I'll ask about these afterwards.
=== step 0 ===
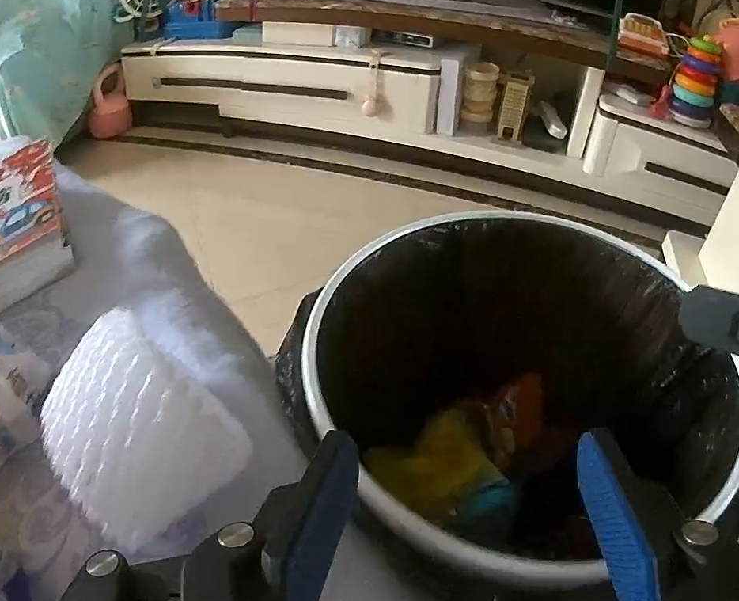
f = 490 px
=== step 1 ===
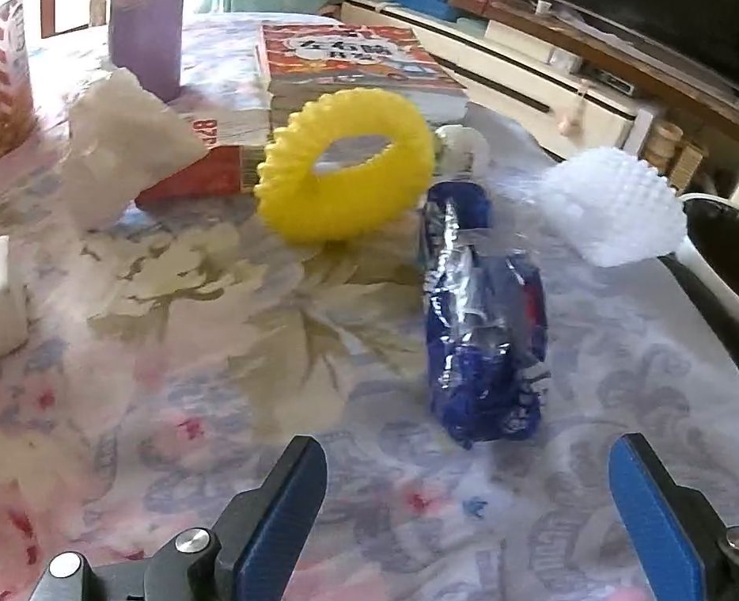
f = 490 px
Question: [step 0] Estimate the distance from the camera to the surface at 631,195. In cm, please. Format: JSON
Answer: {"estimate_cm": 109.2}

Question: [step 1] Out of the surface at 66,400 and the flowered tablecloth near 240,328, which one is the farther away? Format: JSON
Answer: {"estimate": "flowered tablecloth near 240,328"}

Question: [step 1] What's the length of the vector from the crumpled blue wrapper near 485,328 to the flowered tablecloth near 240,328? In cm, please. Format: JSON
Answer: {"estimate_cm": 9.8}

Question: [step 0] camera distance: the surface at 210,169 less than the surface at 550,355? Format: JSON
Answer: {"estimate": false}

